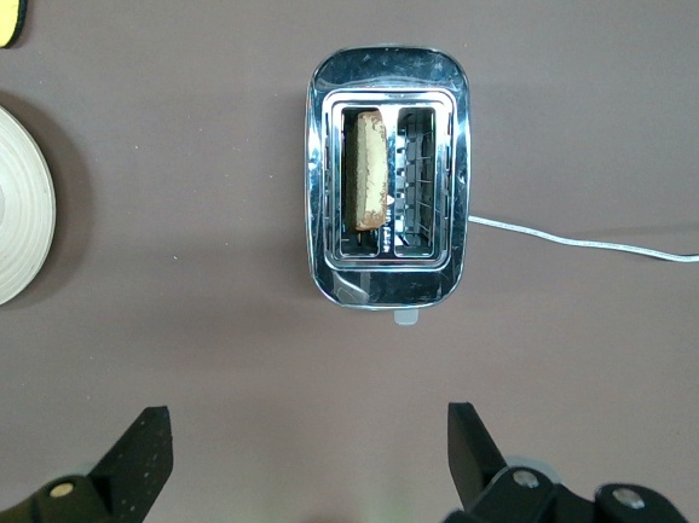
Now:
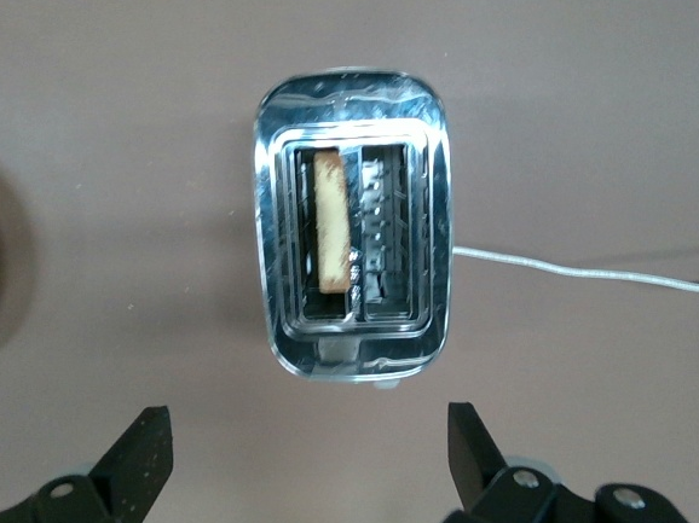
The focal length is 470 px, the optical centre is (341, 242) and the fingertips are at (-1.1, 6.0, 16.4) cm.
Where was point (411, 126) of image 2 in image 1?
[440, 93]
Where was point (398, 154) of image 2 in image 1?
[422, 125]
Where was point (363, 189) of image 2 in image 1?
[395, 149]
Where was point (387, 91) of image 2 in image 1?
[421, 63]
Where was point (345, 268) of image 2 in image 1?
[382, 204]
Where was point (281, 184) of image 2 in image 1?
[329, 138]
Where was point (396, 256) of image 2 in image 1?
[416, 214]
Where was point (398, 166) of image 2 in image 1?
[421, 136]
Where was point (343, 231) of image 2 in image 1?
[383, 172]
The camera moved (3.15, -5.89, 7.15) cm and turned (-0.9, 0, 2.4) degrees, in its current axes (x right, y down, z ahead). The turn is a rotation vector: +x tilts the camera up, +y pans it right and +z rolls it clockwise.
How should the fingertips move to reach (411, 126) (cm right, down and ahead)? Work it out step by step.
In image 1: (440, 93)
Lens distortion: small
Corrected for the turn = (440, 93) rotated by (0.9, 0, -2.4) degrees = (434, 81)
Shift in y = 81 - 126 = -45 px
Pixels from centre = 81 - 242 = -161 px
Depth = (focal length × move down - pixels from centre × move ahead) / shift = (470 × (-5.89) - (-161) × 7.15) / (-45) = (-2768.3 - (-1151.15)) / (-45) = -1617.15 / (-45) = 35.9 cm
Right of the camera = (x - centre x) × depth / focal length = (411 - 341) × 35.9 / 470 = 5.3 cm
Down from the camera = (y - centre y) × depth / focal length = (126 - 242) × 35.9 / 470 = -8.9 cm
Offset = (right, down, depth) - fingertips = (5.3, -8.9, 35.9) - (-1.1, 6.0, 16.4) = (6.4, -14.9, 19.5) cm
Between the fingers? no
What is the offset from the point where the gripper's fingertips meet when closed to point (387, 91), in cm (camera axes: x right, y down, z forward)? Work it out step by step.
In image 1: (421, 63)
Lens distortion: small
Corrected for the turn = (421, 63) rotated by (0.9, 0, -2.4) degrees = (414, 51)
Shift in y = 51 - 91 = -40 px
Pixels from centre = 51 - 242 = -191 px
Depth = (focal length × move down - pixels from centre × move ahead) / shift = (470 × (-5.89) - (-191) × 7.15) / (-40) = (-2768.3 - (-1365.65)) / (-40) = -1402.65 / (-40) = 35.1 cm
Right of the camera = (x - centre x) × depth / focal length = (387 - 341) × 35.1 / 470 = 3.4 cm
Down from the camera = (y - centre y) × depth / focal length = (91 - 242) × 35.1 / 470 = -11.3 cm
Offset = (right, down, depth) - fingertips = (3.4, -11.3, 35.1) - (-1.1, 6.0, 16.4) = (4.5, -17.3, 18.7) cm
Between the fingers? no
